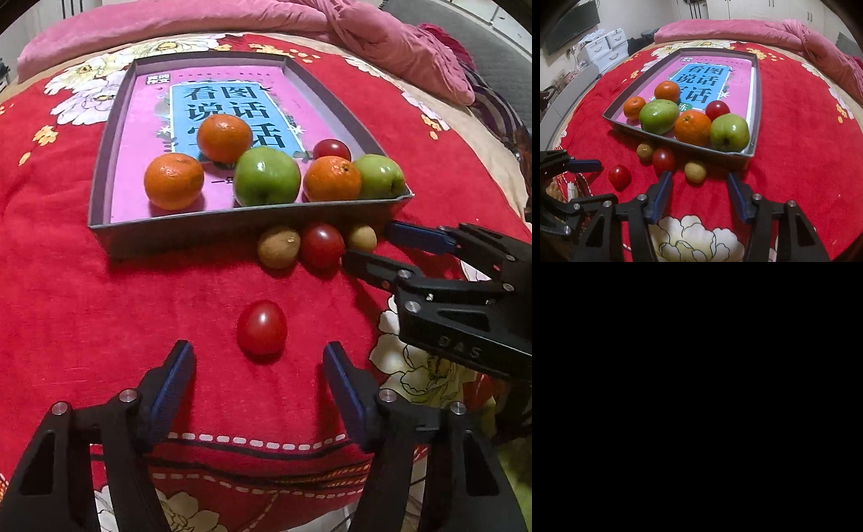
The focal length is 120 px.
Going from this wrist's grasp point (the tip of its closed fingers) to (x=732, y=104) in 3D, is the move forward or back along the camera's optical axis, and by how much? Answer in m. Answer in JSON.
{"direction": "forward", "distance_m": 0.050}

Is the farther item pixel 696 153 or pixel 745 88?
pixel 745 88

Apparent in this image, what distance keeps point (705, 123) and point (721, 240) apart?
0.374ft

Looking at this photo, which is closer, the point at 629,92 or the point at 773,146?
the point at 773,146

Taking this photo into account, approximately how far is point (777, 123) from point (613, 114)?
0.883 feet

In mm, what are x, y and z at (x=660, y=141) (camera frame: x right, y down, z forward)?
(-42, 0, 125)

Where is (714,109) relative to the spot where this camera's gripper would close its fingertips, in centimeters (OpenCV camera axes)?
(1.5, -7.4, 1.1)

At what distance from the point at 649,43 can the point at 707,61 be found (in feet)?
5.506

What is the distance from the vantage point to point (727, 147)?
0.344ft

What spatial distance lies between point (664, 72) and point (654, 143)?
0.216 meters

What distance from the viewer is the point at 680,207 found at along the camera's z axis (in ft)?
0.368

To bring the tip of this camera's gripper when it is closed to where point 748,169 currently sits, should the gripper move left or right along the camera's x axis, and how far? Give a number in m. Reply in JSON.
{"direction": "right", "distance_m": 0.050}

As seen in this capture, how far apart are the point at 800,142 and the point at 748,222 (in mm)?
137

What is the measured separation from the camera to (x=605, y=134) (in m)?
0.178

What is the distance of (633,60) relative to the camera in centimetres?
39.8

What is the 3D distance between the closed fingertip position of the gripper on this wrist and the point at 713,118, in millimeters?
64

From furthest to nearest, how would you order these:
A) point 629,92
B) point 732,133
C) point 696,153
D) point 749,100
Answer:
point 629,92
point 749,100
point 696,153
point 732,133

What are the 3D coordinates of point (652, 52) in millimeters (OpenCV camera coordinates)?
(-203, -378, 399)

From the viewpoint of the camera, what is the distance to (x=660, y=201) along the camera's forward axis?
0.080m

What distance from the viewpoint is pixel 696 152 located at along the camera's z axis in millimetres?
118

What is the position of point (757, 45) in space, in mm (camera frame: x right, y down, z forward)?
(218, -368, 328)

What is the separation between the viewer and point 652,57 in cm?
35.7

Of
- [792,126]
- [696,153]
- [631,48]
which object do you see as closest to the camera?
[696,153]

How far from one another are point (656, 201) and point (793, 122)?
20.1 cm

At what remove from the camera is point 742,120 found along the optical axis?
0.106 m

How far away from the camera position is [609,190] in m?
0.125

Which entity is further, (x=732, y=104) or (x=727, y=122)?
(x=732, y=104)
